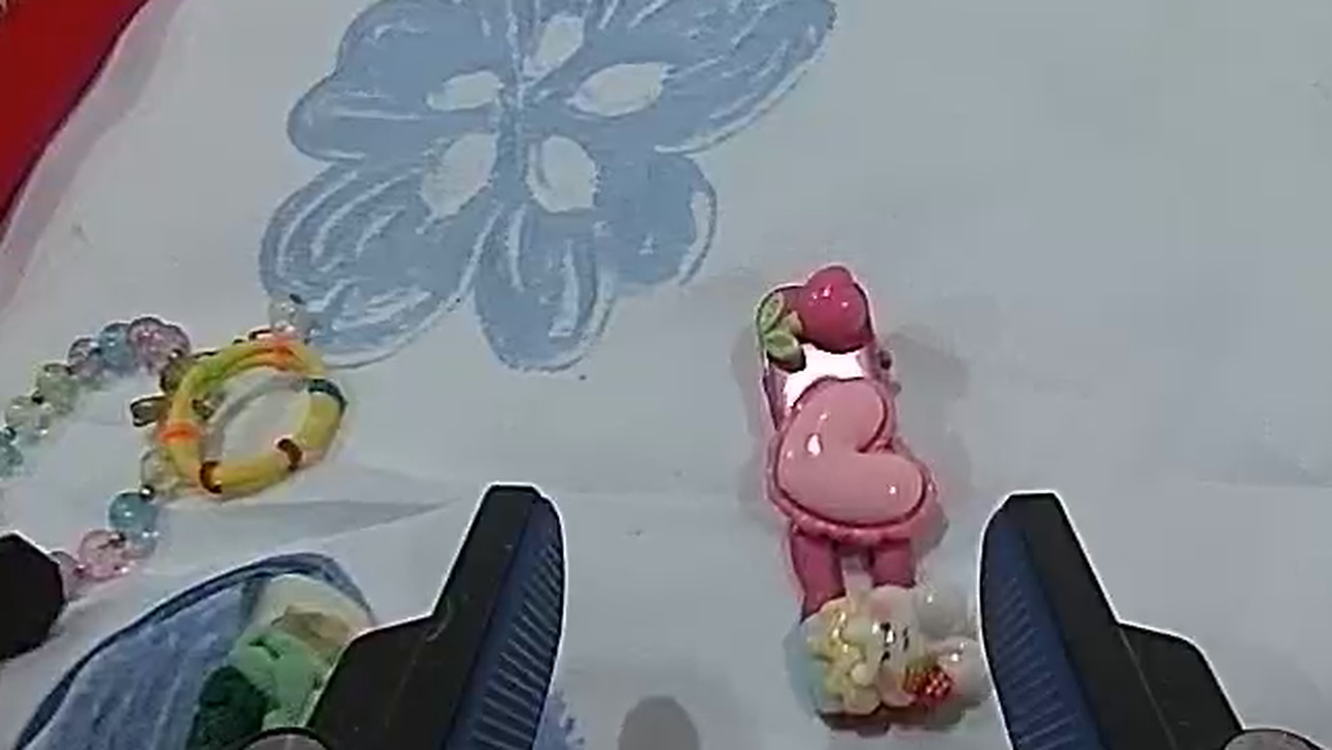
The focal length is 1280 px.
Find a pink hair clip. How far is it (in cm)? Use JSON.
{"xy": [887, 647], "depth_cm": 13.8}
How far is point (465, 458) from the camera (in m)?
0.18
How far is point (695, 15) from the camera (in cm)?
22.6
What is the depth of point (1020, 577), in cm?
10.6
